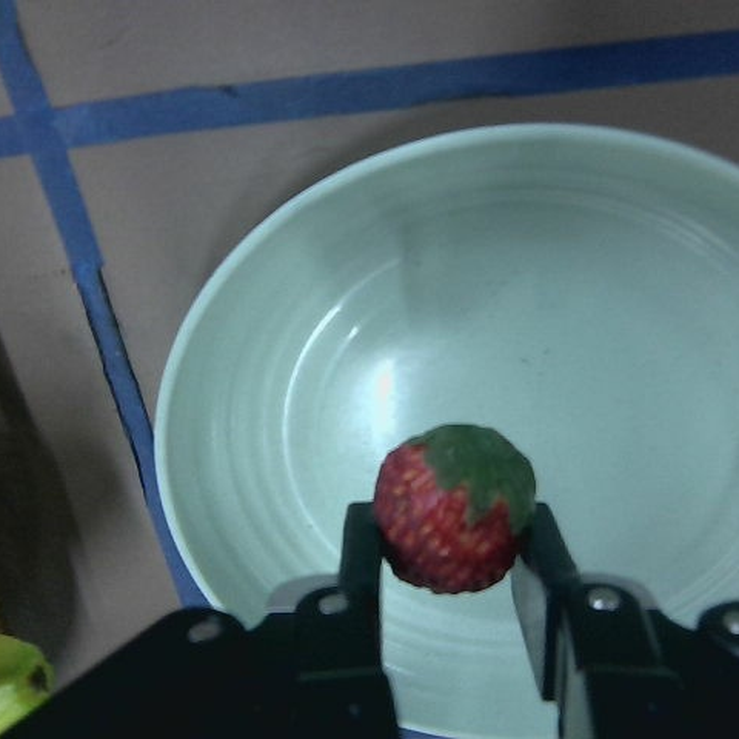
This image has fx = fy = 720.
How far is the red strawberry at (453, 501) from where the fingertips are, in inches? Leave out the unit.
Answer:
1.1
